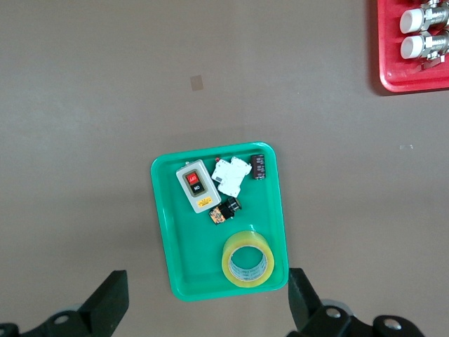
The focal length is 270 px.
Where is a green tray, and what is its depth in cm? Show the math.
Location: (193, 241)
Edges: (211, 148), (231, 296)
Apparent size = √((231 - 211)² + (296 - 148)²) = 149 px
True size ≈ 33.0 cm
Distance = focal length · true size / apparent size = 270 · 33.0 / 149 = 59.8 cm
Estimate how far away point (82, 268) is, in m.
0.62
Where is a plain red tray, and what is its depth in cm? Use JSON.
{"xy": [400, 77], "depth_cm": 56.1}
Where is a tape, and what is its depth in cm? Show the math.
Location: (245, 277)
Edges: (248, 231), (248, 287)
Apparent size = 287 - 231 = 56 px
True size ≈ 11.7 cm
Distance = focal length · true size / apparent size = 270 · 11.7 / 56 = 56.4 cm
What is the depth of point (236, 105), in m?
0.57
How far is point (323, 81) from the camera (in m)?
0.57
